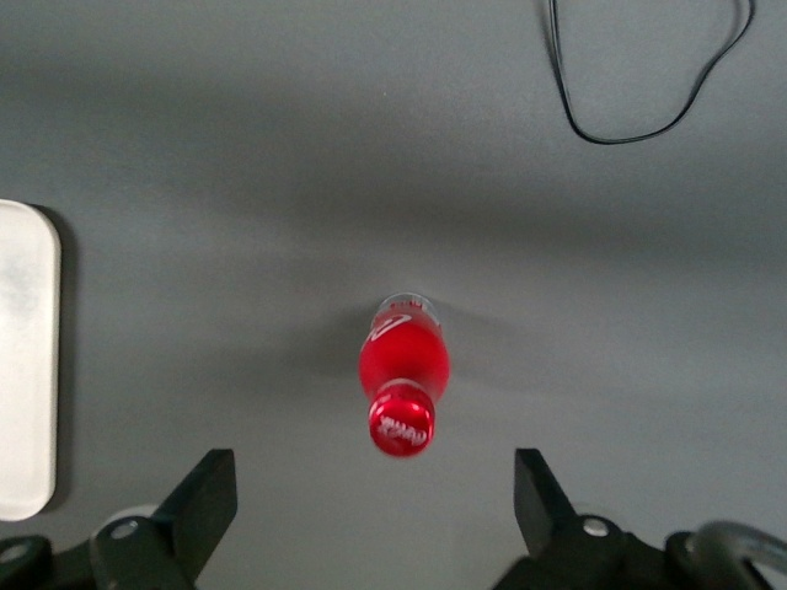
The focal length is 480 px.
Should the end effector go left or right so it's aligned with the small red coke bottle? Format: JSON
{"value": "right"}
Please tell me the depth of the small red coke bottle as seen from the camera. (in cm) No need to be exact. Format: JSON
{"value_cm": 23}
